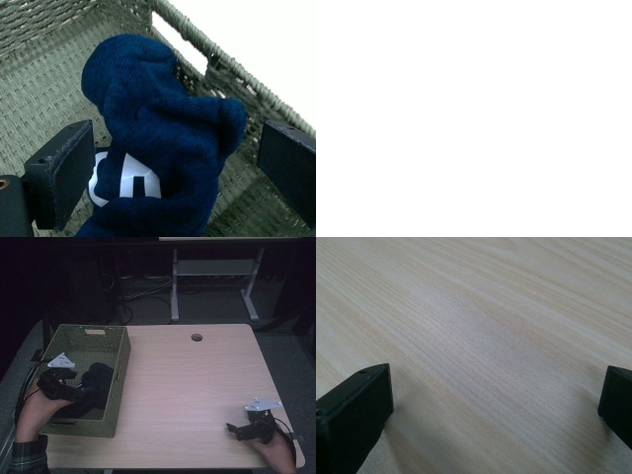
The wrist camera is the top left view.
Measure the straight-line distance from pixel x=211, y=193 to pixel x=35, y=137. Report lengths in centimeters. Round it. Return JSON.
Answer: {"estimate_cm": 22}
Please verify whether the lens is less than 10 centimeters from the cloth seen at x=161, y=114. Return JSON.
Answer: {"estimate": false}
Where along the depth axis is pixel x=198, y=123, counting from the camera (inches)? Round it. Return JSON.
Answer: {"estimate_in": 6}
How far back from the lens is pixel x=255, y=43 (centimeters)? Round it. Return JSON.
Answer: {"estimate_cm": 30}
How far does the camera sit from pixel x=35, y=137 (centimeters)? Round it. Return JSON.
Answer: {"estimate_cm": 26}
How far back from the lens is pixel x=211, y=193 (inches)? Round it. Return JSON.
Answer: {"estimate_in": 5}
